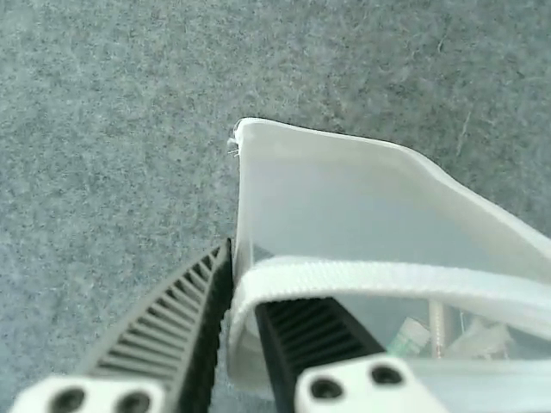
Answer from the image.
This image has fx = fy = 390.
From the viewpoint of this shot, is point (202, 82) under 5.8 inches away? No
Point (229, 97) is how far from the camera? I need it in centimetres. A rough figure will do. About 28 centimetres
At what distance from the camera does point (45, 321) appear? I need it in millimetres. About 270 millimetres
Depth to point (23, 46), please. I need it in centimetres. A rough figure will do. About 27 centimetres
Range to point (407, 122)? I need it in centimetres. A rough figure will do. About 29 centimetres
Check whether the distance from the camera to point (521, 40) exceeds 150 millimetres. Yes
